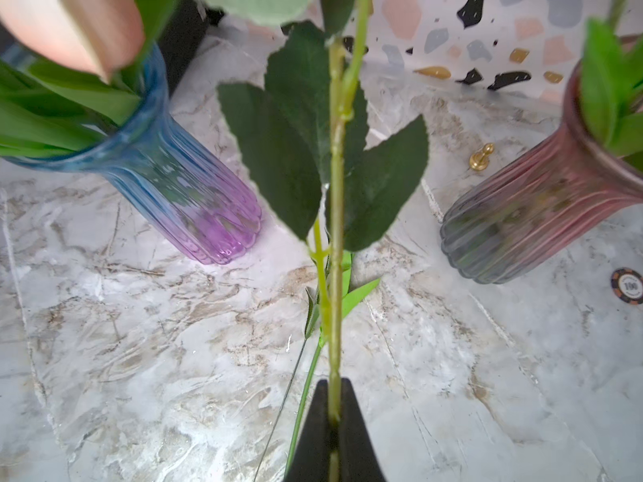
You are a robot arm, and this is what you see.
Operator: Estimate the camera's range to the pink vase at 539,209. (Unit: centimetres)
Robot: ~19.3 centimetres
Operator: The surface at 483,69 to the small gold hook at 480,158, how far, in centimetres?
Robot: ~15.3 centimetres
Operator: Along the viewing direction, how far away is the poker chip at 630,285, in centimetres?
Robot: ~30.4 centimetres
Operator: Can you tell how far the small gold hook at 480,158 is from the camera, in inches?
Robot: ~13.9 inches
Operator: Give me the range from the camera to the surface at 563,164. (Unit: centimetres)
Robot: ~16.3 centimetres
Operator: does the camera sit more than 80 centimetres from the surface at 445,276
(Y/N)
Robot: N
